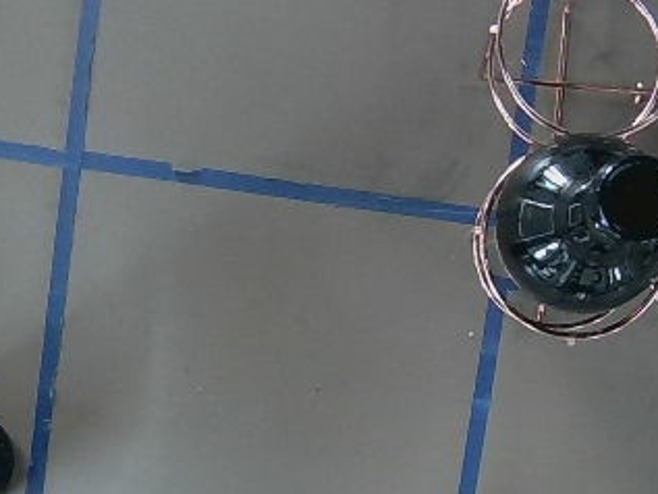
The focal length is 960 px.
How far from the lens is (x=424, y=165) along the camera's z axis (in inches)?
21.10

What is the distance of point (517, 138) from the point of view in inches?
20.86

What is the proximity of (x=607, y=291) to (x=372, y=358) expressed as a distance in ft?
0.65

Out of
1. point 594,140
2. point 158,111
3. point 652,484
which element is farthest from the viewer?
point 158,111

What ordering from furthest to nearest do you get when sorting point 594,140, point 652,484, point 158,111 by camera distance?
point 158,111 → point 652,484 → point 594,140

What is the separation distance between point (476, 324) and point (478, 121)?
0.369 ft

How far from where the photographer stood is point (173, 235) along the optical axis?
553 mm

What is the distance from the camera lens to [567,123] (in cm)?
52.7

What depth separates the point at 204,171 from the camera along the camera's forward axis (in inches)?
21.69

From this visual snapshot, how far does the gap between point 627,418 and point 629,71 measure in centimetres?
19.3

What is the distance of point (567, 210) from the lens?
0.34m

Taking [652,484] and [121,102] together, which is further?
[121,102]

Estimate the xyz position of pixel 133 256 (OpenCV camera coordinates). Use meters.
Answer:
(-0.108, 0.006, 0.556)

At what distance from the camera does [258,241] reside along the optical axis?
547 millimetres

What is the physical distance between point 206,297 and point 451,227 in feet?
0.47

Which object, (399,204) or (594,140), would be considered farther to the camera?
(399,204)

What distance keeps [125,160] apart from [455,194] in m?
0.18

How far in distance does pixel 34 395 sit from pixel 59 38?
0.652 ft

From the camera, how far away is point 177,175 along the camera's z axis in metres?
0.55

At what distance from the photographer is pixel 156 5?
21.82 inches

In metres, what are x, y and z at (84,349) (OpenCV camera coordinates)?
(-0.137, 0.059, 0.559)

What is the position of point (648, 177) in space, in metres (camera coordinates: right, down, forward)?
(0.093, -0.021, 0.275)

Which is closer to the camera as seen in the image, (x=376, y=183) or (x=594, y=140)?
(x=594, y=140)
